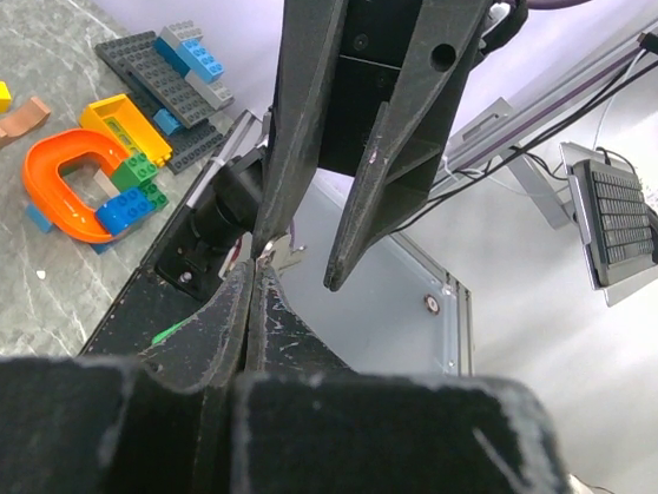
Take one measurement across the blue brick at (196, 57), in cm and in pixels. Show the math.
Real span ≈ 6.8 cm
Edge pixels: (182, 42), (216, 78)
Span in the image = √((216 − 182)² + (78 − 42)²) = 50 px
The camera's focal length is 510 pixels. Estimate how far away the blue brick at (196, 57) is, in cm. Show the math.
Distance = focal length × real span ÷ span in the image = 510 × 6.8 ÷ 50 = 69.4 cm
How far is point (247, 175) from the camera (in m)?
0.552
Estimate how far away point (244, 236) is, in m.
0.691
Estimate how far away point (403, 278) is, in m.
0.917
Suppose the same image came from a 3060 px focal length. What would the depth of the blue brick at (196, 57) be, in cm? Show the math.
Distance = focal length × real span ÷ span in the image = 3060 × 6.8 ÷ 50 = 416.2 cm
